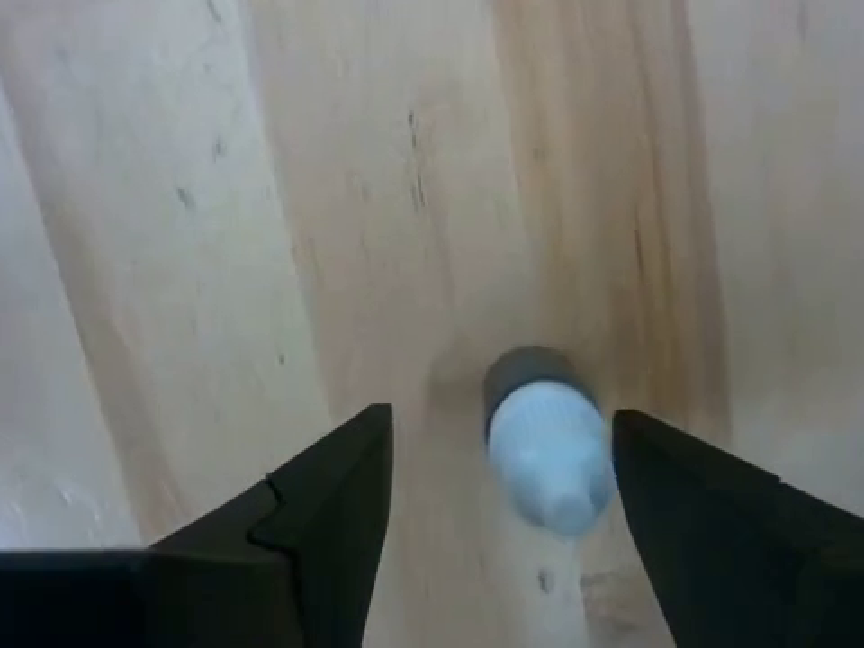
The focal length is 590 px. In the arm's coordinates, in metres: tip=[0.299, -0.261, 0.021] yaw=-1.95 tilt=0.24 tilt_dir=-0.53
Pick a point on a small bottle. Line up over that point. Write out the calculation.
Small bottle: at (548, 445)
Spot straight below the gripper: (505, 430)
Offset right in the image ≈ 0.004 m
Offset up in the image ≈ 0.005 m, after correcting for the viewing angle (in raw pixels, the point is below the landing spot)
Image right, in the arm's axes = (cos(yaw), sin(yaw)) = (cos(-1.95), sin(-1.95)) = (-0.370, -0.929)
Image up, in the arm's axes = (-sin(yaw), cos(yaw)) = (0.929, -0.370)
Move = offset right · image right + offset up · image up = 0.004 · (-0.370, -0.929) + 0.005 · (0.929, -0.370) = (0.003, -0.006) m
Goal = tip + move = (0.299, -0.261) + (0.003, -0.006) = (0.302, -0.267) m
Distance to move = √(0.003² + (-0.006)²) = 0.007 m
Lined up already (within 0.02 m)? 0.007 < 0.02, so yes
